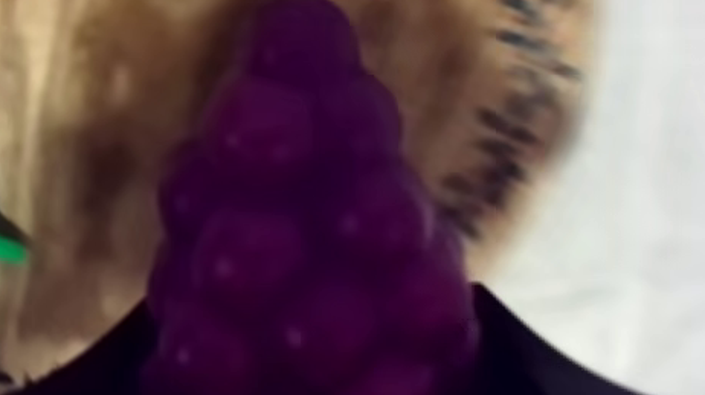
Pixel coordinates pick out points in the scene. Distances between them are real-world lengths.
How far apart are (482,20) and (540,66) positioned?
23 millimetres

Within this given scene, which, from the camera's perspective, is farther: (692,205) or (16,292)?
(692,205)

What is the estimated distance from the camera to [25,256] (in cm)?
17.3

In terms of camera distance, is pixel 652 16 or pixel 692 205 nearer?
pixel 652 16

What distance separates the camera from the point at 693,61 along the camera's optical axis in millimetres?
183

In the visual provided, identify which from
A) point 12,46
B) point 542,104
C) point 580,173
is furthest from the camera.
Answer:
point 580,173

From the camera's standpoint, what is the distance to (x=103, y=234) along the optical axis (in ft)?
0.572

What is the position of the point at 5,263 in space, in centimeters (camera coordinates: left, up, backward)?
(11.5, -2.3, -17.2)

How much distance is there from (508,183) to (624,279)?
8.1 cm

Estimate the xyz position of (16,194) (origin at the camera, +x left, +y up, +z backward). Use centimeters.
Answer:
(10.5, 0.0, -16.4)

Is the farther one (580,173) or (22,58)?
(580,173)

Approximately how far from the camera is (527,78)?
168 mm

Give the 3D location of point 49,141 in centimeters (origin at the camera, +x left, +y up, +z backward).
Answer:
(9.0, 1.6, -16.0)

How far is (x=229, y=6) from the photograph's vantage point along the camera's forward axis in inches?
6.06

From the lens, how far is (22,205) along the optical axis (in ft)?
0.545

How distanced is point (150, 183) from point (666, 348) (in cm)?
23.2

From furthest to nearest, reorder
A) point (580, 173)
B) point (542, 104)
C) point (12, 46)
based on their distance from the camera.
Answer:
point (580, 173) → point (542, 104) → point (12, 46)

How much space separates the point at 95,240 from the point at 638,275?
0.665 feet

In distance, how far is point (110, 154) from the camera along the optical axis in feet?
0.543

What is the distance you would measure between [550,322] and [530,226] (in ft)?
0.155

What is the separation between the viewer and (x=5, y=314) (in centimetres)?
17.7

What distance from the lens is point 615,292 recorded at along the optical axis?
0.726 ft

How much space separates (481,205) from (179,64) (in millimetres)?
100
